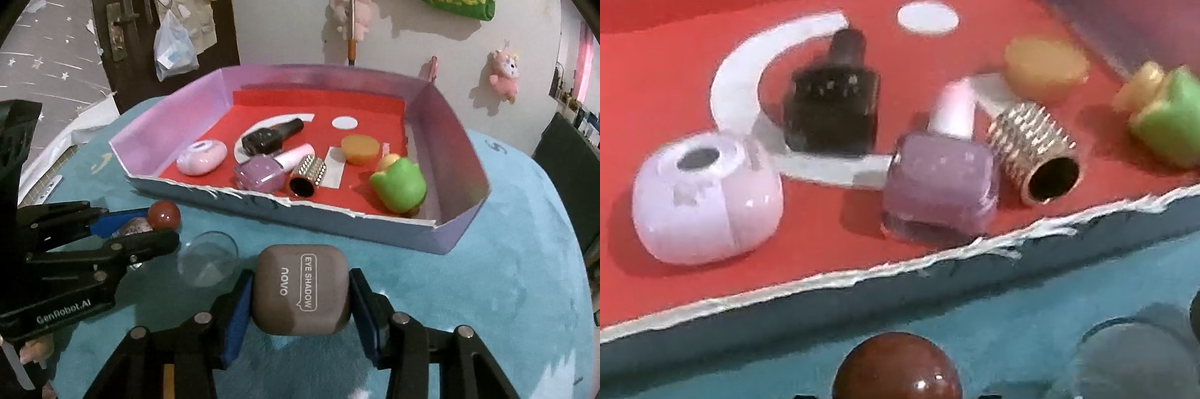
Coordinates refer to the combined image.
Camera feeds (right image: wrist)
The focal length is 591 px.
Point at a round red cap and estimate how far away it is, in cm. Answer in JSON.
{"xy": [897, 395], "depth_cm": 10.8}
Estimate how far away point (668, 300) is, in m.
0.163
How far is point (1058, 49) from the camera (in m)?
0.252
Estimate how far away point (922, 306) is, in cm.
17.3
